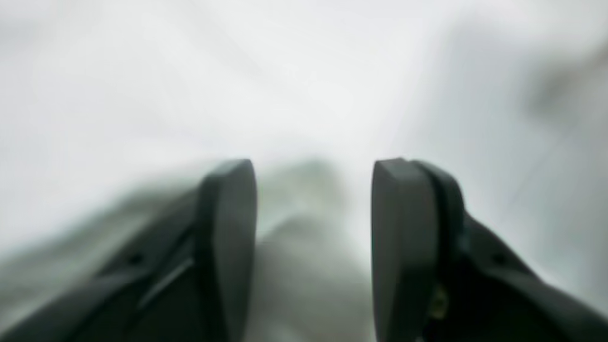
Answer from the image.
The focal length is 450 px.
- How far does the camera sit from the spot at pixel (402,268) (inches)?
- Depth: 3.3 in.
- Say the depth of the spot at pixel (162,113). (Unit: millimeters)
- Approximately 152 mm.
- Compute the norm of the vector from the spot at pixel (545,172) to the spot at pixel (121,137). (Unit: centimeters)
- ~16.2 cm
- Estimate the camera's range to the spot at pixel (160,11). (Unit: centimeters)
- Looks like 15.9 cm.
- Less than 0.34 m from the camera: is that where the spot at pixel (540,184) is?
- yes
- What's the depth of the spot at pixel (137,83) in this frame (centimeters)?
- Somewhere near 15.2 cm.
